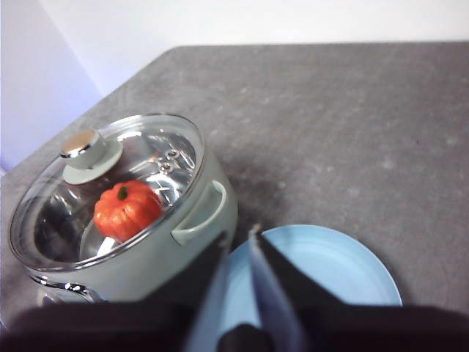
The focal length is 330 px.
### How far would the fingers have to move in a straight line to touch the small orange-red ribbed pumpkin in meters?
0.293 meters.

